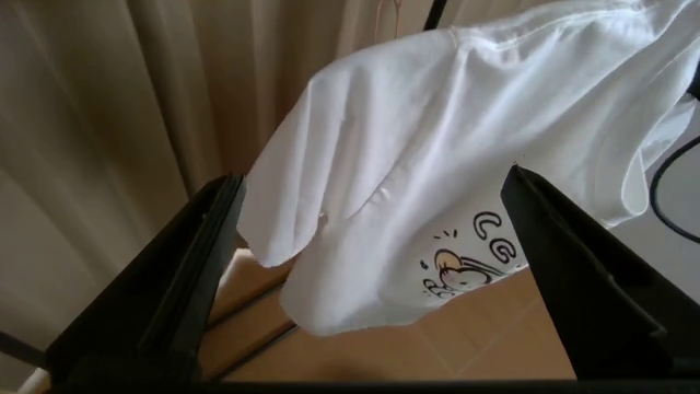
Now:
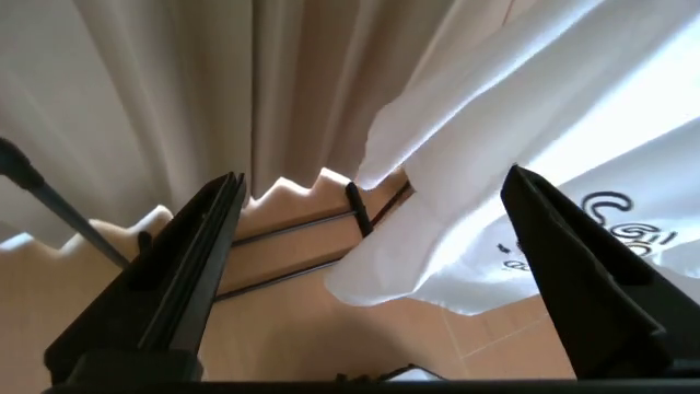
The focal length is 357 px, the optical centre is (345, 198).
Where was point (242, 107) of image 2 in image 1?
[179, 200]
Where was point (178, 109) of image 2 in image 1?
[118, 218]
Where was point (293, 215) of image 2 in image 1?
[260, 283]
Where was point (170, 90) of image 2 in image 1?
[105, 204]
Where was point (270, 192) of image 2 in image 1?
[232, 267]
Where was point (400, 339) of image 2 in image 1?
[392, 376]
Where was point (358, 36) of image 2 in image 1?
[267, 115]
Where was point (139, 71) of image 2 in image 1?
[70, 196]
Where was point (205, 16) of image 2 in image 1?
[121, 135]
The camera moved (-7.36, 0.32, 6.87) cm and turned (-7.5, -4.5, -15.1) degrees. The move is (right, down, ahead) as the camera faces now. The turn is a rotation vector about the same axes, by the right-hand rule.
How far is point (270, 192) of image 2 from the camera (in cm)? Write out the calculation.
In image 1: (232, 267)
Lens distortion: small
With the camera's turn undone = (232, 267) rotated by (7.5, 4.5, 15.1) degrees = (255, 192)
Parallax in x = 255 - 270 = -15 px
Pixels from centre = 255 - 345 = -90 px
Depth = (focal length · move right - pixels from centre · move ahead) / parallax = (357 · (-7.36) - (-90) · 6.87) / (-15) = (-2627.52 - (-618.3)) / (-15) = -2009.22 / (-15) = 133.9 cm
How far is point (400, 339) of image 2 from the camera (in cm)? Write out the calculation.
In image 1: (392, 376)
Lens distortion: small
With the camera's turn undone = (392, 376) rotated by (7.5, 4.5, 15.1) degrees = (377, 332)
Parallax in x = 377 - 400 = -23 px
Pixels from centre = 377 - 345 = 32 px
Depth = (focal length · move right - pixels from centre · move ahead) / parallax = (357 · (-7.36) - 32 · 6.87) / (-23) = (-2627.52 - 219.84) / (-23) = -2847.36 / (-23) = 123.8 cm
